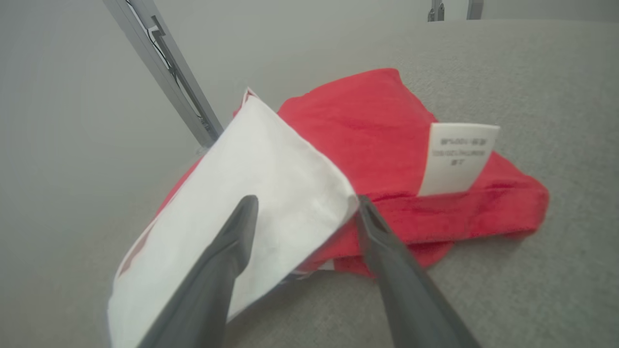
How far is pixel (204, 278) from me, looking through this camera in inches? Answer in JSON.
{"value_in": 2.6}
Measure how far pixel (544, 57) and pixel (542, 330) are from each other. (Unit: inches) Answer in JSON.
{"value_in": 13.5}
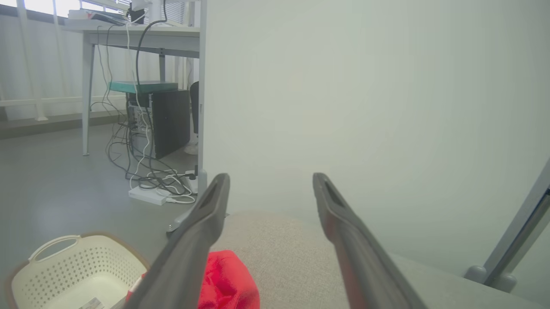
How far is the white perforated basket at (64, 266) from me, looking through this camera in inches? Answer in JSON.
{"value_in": 22.4}
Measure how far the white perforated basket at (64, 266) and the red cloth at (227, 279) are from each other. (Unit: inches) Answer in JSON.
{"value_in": 27.9}
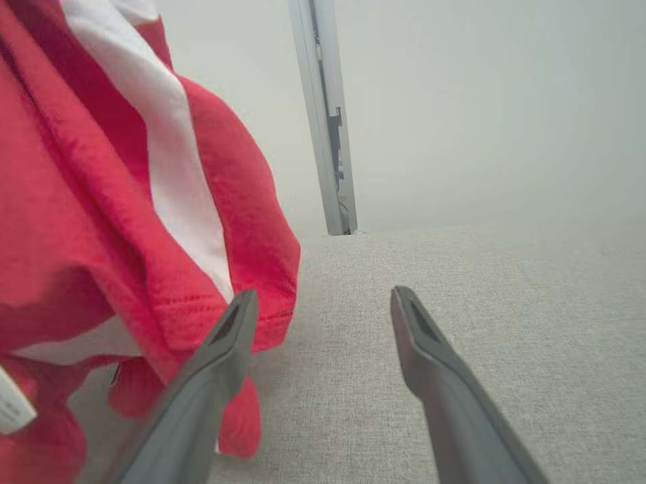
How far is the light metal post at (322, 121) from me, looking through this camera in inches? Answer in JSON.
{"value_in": 26.3}
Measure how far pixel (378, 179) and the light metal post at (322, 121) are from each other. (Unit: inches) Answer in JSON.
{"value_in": 6.3}
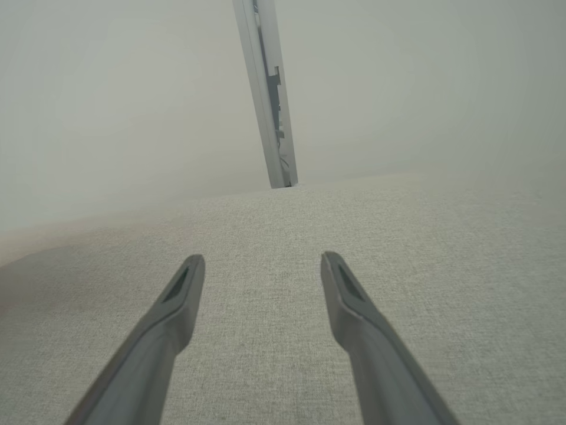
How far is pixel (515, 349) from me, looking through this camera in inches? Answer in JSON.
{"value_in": 6.4}
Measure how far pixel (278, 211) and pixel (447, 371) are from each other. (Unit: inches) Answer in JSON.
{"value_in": 9.2}
